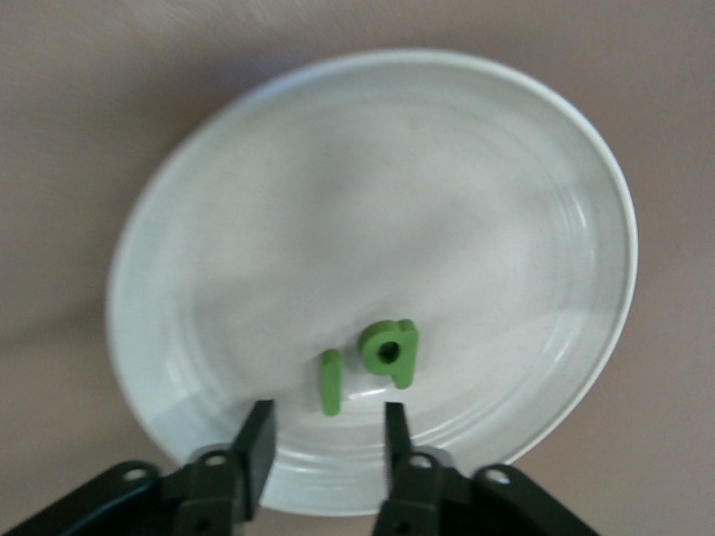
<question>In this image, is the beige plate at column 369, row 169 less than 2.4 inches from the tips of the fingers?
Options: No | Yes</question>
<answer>No</answer>
